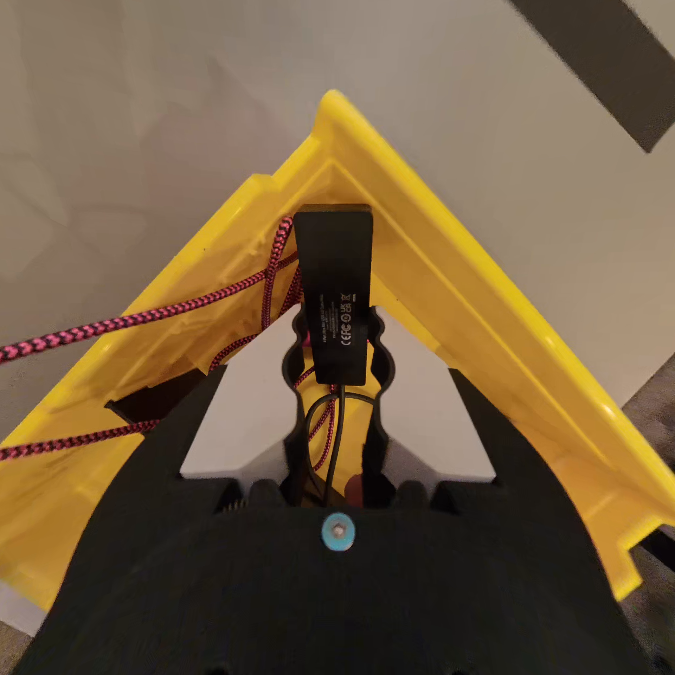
Depth of pixel <158, 26> from the viewer? Round it. Don't use digits. -> seven inches
What distance is the yellow bin at <456, 292> from the camera at? Round it. Don't use digits. -> five inches
Please estimate how far pixel <270, 413> lies from the yellow bin at <456, 292>. Round it. Don't use digits. -> four inches
Depth reading at pixel <270, 413>? Round it. Don't use digits. -> three inches
I need the depth offset of pixel <10, 542> relative to pixel <379, 172>, please. Round it. Don't use digits. -> three inches
